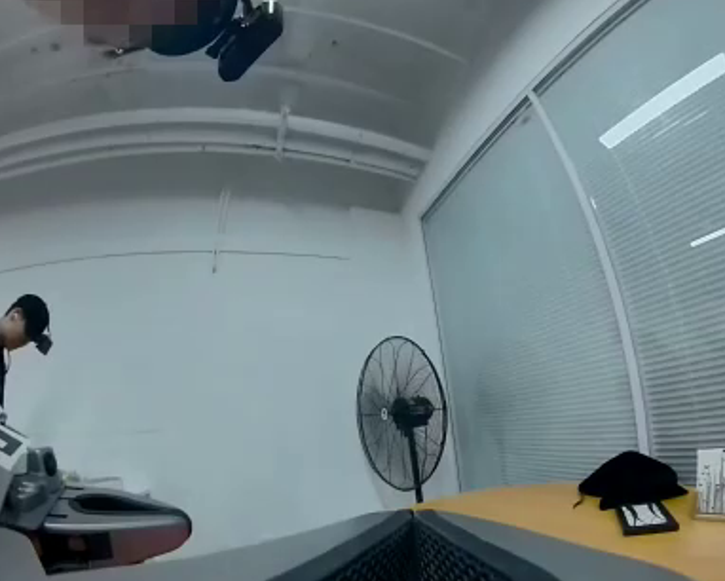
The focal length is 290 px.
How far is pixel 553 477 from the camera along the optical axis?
76.0 cm

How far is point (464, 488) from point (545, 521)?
3.372 feet

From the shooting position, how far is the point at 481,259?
4.477ft

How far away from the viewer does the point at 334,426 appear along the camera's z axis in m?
1.46

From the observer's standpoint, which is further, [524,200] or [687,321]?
[524,200]

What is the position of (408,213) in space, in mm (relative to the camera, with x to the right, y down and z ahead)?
(328, -575, 2158)

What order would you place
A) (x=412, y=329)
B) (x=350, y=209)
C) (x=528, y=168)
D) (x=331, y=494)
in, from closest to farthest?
(x=528, y=168) < (x=331, y=494) < (x=412, y=329) < (x=350, y=209)

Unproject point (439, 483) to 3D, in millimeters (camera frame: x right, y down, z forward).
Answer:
(391, 1033, 1276)

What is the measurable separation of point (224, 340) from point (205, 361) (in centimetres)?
15.0

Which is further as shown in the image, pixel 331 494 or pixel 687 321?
pixel 331 494

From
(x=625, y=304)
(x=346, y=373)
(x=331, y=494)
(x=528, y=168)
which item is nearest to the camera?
(x=625, y=304)

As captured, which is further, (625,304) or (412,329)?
(412,329)

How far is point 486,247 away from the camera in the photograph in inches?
52.60

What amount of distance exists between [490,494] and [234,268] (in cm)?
174.7

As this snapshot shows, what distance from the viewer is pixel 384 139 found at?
183.6 cm

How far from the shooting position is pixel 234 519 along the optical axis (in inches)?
44.15

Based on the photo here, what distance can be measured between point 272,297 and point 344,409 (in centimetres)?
77.3

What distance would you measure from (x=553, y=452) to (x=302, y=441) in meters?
1.22

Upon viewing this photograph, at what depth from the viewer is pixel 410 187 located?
2.17 meters

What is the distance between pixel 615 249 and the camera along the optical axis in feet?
2.35

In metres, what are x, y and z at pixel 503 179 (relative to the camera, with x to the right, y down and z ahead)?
(0.633, -0.554, 1.268)

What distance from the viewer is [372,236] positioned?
2.12 metres

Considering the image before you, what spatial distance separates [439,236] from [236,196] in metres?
1.36
